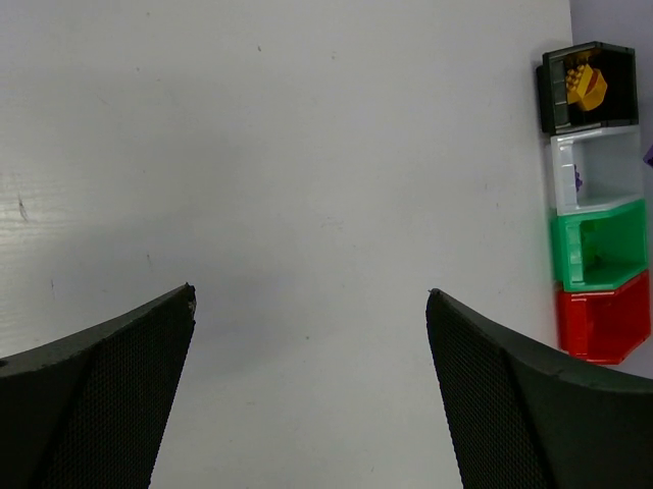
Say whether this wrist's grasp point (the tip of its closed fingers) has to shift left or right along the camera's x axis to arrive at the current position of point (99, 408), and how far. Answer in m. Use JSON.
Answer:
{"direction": "left", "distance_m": 0.044}

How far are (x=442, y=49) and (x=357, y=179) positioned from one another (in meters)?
0.217

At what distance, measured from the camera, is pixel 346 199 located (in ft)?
1.343

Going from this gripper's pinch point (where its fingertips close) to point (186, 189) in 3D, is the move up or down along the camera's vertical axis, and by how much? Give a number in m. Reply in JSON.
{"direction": "up", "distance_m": 0.064}

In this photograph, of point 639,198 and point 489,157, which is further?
point 639,198

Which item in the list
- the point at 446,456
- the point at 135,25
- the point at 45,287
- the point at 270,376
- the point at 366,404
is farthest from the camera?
the point at 446,456

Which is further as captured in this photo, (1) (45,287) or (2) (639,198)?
(2) (639,198)

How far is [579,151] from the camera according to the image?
68.3 cm

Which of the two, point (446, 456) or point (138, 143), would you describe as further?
point (446, 456)

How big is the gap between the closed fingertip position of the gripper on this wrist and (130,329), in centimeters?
6.5

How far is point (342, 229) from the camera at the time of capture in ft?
1.337

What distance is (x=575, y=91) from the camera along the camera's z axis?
0.620 meters

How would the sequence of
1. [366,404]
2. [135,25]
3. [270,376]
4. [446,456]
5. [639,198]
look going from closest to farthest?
[135,25]
[270,376]
[366,404]
[446,456]
[639,198]

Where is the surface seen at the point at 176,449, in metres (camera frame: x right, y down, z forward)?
(-0.120, 0.164, 0.319)

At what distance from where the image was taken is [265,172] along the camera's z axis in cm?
35.9

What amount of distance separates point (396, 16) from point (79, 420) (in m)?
0.485

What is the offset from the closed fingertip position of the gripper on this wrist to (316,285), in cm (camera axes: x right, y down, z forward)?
(-0.2, 2.0, 24.3)

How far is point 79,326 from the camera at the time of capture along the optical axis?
280 millimetres

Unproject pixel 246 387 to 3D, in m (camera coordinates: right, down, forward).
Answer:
(-0.070, 0.125, 0.352)

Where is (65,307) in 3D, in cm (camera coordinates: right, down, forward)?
(-18.1, 4.2, 27.6)

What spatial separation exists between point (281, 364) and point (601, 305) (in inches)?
25.67

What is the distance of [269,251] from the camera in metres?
0.363

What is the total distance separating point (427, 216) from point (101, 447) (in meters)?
0.434

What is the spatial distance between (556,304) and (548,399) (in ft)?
2.255

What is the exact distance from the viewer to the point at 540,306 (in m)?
0.628

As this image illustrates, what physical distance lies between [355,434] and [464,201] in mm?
313

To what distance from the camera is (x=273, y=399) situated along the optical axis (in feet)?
1.206
